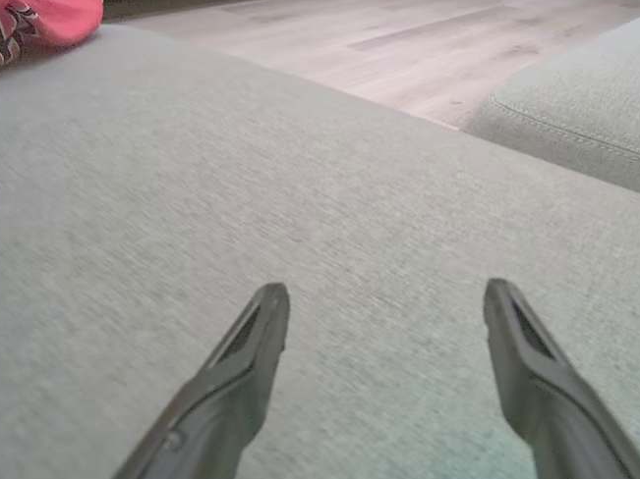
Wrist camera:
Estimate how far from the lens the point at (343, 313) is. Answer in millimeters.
Its depth is about 149 millimeters.
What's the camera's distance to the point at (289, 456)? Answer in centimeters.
Approximately 11.3 centimeters.
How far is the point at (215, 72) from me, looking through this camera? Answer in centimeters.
About 36.8 centimeters.
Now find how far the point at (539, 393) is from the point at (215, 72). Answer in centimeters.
It's about 34.6 centimeters.
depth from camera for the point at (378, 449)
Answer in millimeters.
112 millimeters, roughly.
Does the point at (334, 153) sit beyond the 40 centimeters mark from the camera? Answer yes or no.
no
